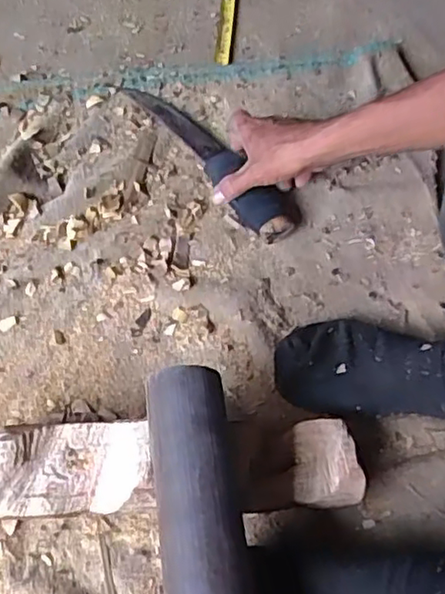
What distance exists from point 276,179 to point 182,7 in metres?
0.41

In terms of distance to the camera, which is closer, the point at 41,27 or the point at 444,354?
the point at 444,354

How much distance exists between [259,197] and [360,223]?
0.12 meters

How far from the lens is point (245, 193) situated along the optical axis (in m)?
0.68

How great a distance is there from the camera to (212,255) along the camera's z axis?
667 millimetres

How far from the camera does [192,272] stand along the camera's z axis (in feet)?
2.13

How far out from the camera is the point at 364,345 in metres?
0.60

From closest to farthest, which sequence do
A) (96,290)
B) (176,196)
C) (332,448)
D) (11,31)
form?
(332,448) < (96,290) < (176,196) < (11,31)

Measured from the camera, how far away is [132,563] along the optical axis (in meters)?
0.51

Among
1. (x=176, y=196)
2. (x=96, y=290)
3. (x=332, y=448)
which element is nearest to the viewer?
(x=332, y=448)

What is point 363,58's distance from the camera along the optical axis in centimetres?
85.1

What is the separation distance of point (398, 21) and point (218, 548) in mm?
802

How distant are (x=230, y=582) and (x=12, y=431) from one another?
206mm

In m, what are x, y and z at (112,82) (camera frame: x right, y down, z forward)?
(-0.143, -0.277, 0.772)

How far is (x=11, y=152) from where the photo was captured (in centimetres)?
67.8

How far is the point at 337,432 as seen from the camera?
0.55 m

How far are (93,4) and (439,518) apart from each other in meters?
0.78

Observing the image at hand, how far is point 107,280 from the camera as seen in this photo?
63.3 cm

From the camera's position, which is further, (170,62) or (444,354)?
(170,62)

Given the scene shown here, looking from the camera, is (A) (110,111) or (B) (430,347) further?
(A) (110,111)

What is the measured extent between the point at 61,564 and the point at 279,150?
423mm

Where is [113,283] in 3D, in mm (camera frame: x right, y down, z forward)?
(-114, -15, 633)

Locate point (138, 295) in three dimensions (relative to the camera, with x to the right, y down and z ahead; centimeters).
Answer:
(-8.8, -0.2, 63.0)
